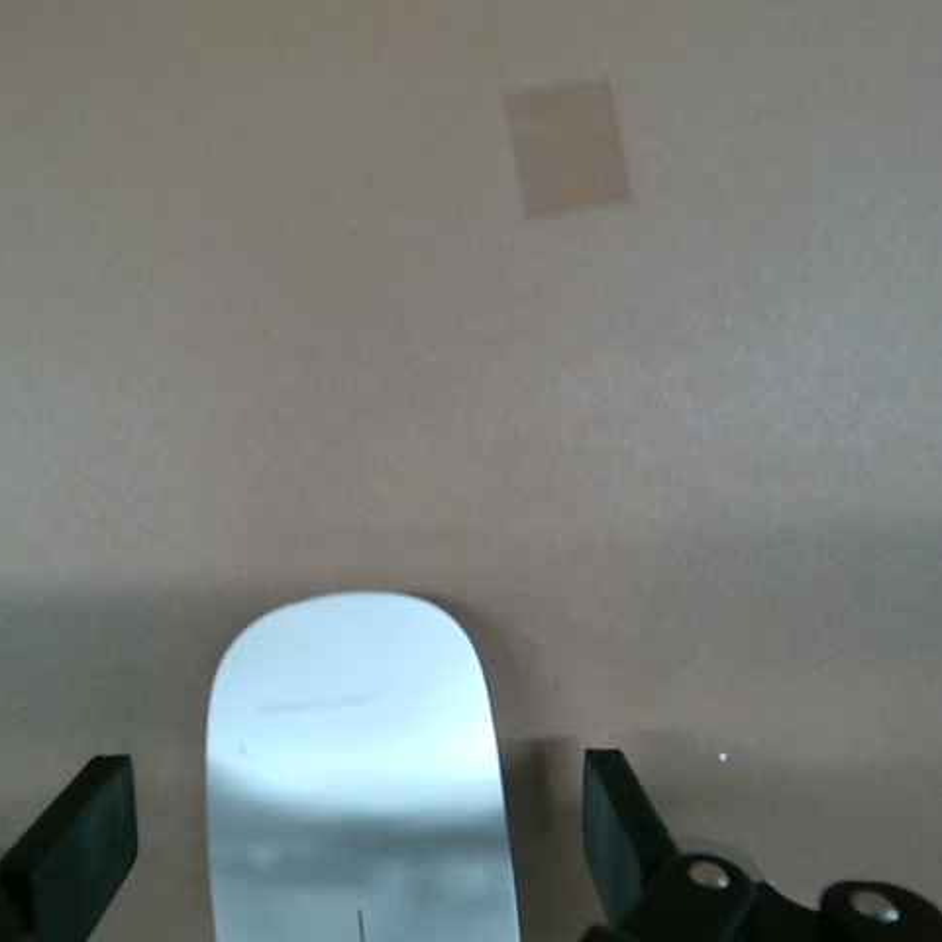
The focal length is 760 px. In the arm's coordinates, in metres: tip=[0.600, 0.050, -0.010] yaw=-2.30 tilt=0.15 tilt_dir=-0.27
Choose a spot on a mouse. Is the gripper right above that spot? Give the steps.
Mouse: pixel (358, 776)
Spot straight below the gripper: (362, 767)
Gap right in the picture ≈ 0.002 m
Gap up in the picture ≈ 0.004 m
Picture right, in the arm's axes = (cos(yaw), sin(yaw)) = (cos(-2.30), sin(-2.30)) = (-0.666, -0.746)
Picture up, in the arm's axes = (-sin(yaw), cos(yaw)) = (0.746, -0.666)
Move = gap right * picture right + gap up * picture up = 0.002 * (-0.666, -0.746) + 0.004 * (0.746, -0.666) = (0.002, -0.004) m
Goal = tip + move = (0.600, 0.050) + (0.002, -0.004) = (0.602, 0.046) m
Length of the move = sqrt(0.002^2 + (-0.004)^2) = 0.004 m
Lined up (within 0.02 m)? 0.004 < 0.02, so yes
